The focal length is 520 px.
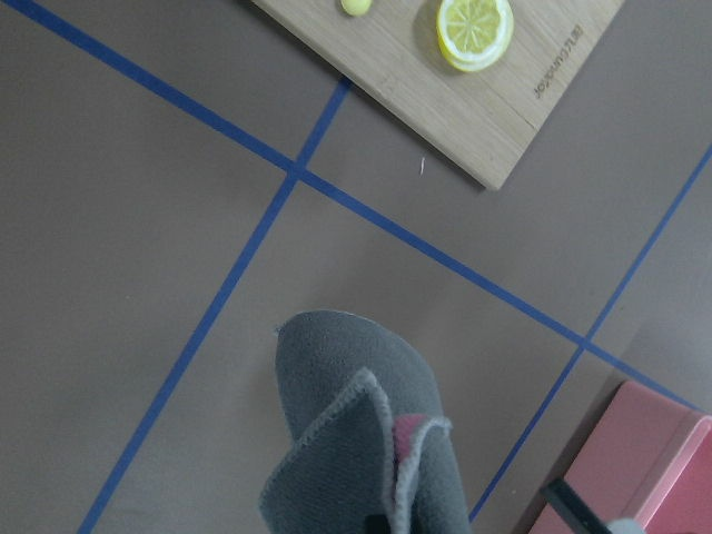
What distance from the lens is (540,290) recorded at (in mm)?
541

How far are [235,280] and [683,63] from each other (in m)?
0.492

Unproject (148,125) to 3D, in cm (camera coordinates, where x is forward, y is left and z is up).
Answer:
(36.3, 14.6, 10.2)

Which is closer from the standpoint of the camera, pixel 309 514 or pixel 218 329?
pixel 309 514

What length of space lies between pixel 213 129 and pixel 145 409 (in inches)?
9.13

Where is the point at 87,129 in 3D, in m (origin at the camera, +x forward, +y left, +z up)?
(0.350, 0.182, 0.095)

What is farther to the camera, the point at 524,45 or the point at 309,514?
the point at 524,45

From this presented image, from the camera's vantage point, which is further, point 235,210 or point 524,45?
point 524,45

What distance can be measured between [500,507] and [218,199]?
0.492 meters

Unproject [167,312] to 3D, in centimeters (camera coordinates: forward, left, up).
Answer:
(40.6, 14.8, -3.3)

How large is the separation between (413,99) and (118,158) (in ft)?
0.739

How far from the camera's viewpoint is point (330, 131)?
41.1 cm

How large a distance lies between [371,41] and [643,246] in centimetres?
39.2

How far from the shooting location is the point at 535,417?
59.6 centimetres

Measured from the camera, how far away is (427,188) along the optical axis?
0.458m

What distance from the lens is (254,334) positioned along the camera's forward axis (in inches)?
17.25

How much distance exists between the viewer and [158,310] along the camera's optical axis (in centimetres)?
40.3

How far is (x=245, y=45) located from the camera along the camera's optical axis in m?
0.370

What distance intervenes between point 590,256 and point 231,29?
41.6 cm

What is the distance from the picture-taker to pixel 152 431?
0.431 meters

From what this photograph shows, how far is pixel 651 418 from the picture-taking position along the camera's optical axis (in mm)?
584

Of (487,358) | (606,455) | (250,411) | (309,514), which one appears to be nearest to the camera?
(309,514)

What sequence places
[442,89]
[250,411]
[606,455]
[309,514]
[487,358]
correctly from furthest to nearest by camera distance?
1. [606,455]
2. [487,358]
3. [250,411]
4. [442,89]
5. [309,514]
